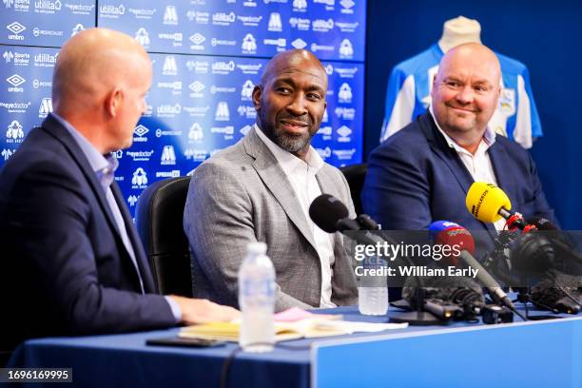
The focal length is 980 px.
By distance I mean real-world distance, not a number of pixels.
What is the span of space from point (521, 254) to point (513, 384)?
503 millimetres

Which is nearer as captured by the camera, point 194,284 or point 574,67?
point 194,284

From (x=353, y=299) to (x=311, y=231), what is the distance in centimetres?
35

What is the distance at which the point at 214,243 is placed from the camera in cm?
351

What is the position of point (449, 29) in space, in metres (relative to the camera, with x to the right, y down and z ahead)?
(1.12, -1.16, 6.93)

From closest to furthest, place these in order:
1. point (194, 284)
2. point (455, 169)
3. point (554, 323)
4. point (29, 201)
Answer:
point (29, 201) → point (554, 323) → point (194, 284) → point (455, 169)

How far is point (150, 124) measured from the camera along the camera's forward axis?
6.43m

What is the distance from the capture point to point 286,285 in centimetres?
370

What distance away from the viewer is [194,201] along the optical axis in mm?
3607

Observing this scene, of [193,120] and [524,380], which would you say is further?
[193,120]

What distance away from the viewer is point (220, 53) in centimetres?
672

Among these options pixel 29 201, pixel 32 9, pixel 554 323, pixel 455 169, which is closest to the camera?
pixel 29 201

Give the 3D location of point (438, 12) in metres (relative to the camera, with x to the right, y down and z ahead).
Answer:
(1.15, -1.41, 7.61)

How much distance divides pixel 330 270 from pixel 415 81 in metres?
3.34

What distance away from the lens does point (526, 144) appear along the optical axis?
712cm

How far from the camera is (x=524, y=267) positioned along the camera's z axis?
10.4 ft

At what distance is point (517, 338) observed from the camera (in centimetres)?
280

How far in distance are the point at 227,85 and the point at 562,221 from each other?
2.87m

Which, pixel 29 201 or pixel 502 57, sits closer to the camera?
pixel 29 201

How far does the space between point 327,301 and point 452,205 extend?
816 mm

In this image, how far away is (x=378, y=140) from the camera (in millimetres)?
7672

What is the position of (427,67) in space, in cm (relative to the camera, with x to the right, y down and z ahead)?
(97, -89, 694)

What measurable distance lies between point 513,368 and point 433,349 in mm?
350
